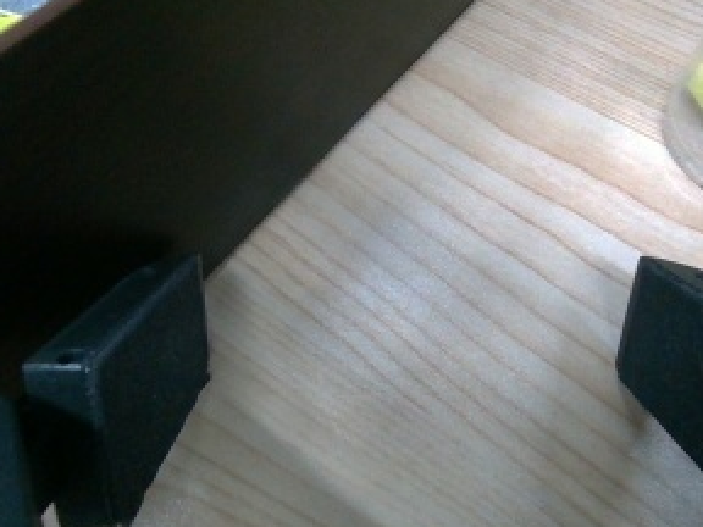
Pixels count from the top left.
- the spot at (574, 176) z distance from camera: 12 cm
- distance from camera to the spot at (489, 352): 10 cm
- which nearer the spot at (225, 264) vs the spot at (125, 423): the spot at (125, 423)
- the spot at (474, 430) depth estimate: 10 cm
- depth at the spot at (259, 328): 11 cm
- the spot at (574, 176) to the spot at (125, 423) straight line: 10 cm
- dist the spot at (225, 264) to the spot at (474, 430): 6 cm
